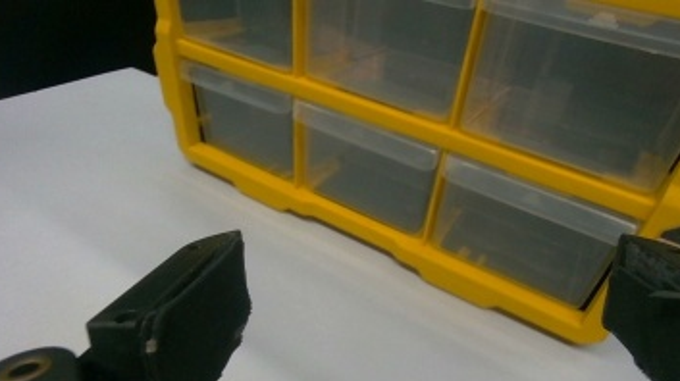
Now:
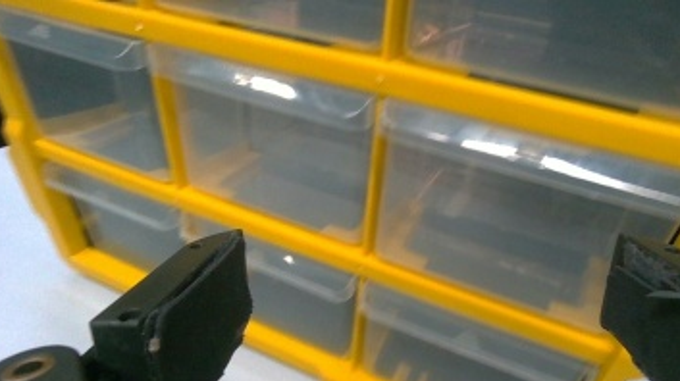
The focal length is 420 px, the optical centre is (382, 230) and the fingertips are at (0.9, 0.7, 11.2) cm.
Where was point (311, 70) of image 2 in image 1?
out of view
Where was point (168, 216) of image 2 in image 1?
[283, 102]
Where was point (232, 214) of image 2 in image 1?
[339, 97]
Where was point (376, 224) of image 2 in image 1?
[464, 100]
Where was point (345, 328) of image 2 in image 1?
[423, 204]
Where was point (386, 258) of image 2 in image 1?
[468, 132]
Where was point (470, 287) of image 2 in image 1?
[539, 155]
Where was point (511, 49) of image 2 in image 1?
out of view
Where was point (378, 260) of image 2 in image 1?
[461, 134]
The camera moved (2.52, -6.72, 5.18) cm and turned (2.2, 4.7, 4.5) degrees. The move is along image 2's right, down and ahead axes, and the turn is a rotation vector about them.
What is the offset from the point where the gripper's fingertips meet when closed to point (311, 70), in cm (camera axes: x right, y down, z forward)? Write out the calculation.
Same point in image 1: out of view, so can't triangulate
Depth ≈ 16.9 cm
Right of the camera = (x − centre x) × depth ÷ focal length = (311 − 382) × 16.9 ÷ 420 = -2.9 cm
Down from the camera = (y − centre y) × depth ÷ focal length = (70 − 230) × 16.9 ÷ 420 = -6.4 cm
Offset = (right, down, depth) − fingertips = (-2.9, -6.4, 16.9) − (0.9, 0.7, 11.2) = (-3.8, -7.1, 5.7) cm
Between the fingers? no
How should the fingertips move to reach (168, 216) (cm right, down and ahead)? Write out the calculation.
Same point in image 1: (283, 102)
Lens distortion: small
Without the rotation = (283, 102) rotated by (-2.2, -4.7, -4.5) degrees = (238, 126)
Shift in y = 126 − 216 = -90 px
Pixels from centre = 126 − 230 = -104 px
Depth = (focal length × move down − pixels from centre × move ahead) ÷ shift = (420 × (-6.72) − (-104) × 5.18) ÷ (-90) = (-2822.4 − (-538.72)) ÷ (-90) = -2283.68 ÷ (-90) = 25.4 cm
Right of the camera = (x − centre x) × depth ÷ focal length = (168 − 382) × 25.4 ÷ 420 = -12.9 cm
Down from the camera = (y − centre y) × depth ÷ focal length = (216 − 230) × 25.4 ÷ 420 = -0.8 cm
Offset = (right, down, depth) − fingertips = (-12.9, -0.8, 25.4) − (0.9, 0.7, 11.2) = (-13.8, -1.5, 14.2) cm
Between the fingers? no
